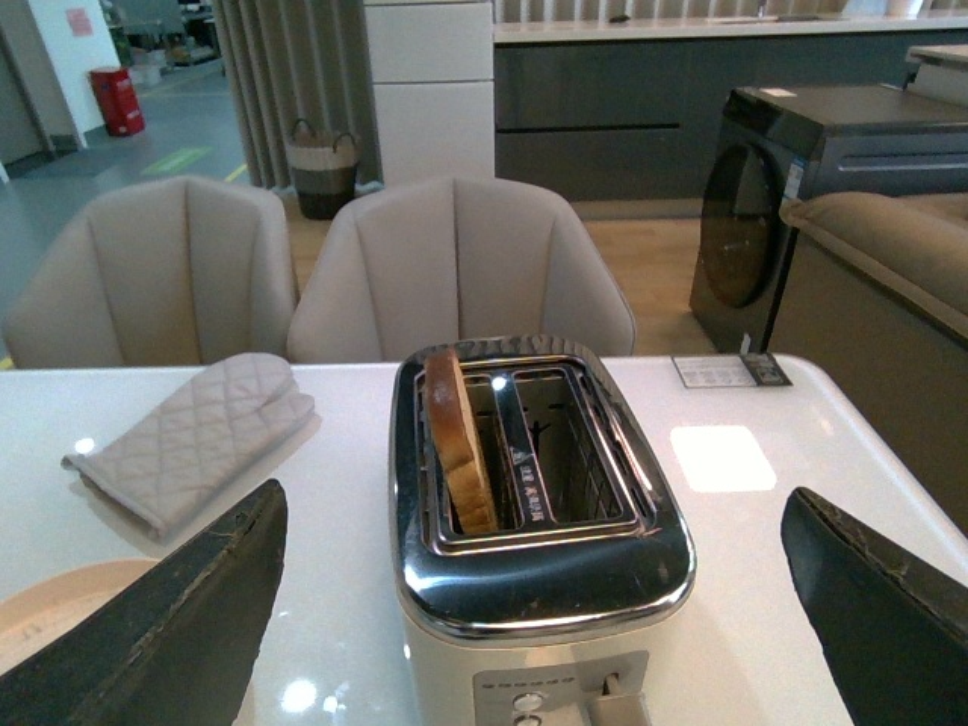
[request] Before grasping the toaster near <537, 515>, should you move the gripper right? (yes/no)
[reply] yes
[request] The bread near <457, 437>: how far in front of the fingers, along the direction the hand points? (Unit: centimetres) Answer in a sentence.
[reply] Ignoring sideways offset, the bread near <457, 437> is ahead of the fingertips along the approach axis by 18.2 centimetres.
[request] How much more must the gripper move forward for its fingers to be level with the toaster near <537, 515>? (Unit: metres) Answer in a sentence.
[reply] The toaster near <537, 515> lies ahead of the gripper tips, along the gripper axis, by 0.158 metres.
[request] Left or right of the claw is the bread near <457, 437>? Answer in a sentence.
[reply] To grasp the bread near <457, 437>, the jaws have to slide left.
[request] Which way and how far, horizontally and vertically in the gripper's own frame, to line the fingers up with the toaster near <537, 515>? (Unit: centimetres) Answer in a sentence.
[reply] To line the gripper up with the toaster near <537, 515> in its own frame, it should move 1.9 centimetres right and 15.3 centimetres down.
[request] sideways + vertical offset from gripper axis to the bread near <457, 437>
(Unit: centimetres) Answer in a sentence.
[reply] The in-plane displacement from the gripper axis to the bread near <457, 437> amounts to 2.3 centimetres left and 12.1 centimetres down.
